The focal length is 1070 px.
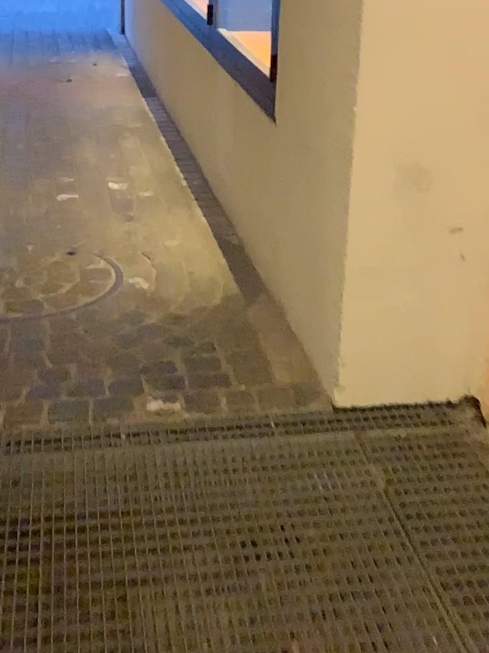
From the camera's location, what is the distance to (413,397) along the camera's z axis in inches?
104

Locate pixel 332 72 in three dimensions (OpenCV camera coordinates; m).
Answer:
(0.20, -0.59, 2.45)

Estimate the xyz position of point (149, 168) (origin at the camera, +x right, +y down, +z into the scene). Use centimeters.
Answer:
(-40, -66, 448)

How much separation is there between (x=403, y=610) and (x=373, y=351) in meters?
0.76

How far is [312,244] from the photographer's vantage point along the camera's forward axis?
8.74ft

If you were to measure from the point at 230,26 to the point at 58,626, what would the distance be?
9.81 ft

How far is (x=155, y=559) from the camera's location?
6.78 ft

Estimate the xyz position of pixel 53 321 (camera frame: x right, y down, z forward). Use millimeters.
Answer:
(-535, -16, 3019)

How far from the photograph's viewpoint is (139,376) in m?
2.75

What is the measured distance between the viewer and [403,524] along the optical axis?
7.20 feet

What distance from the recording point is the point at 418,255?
2.50 m

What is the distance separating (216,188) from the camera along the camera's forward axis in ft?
13.6

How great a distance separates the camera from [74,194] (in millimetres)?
4101

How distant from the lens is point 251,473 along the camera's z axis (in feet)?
7.79
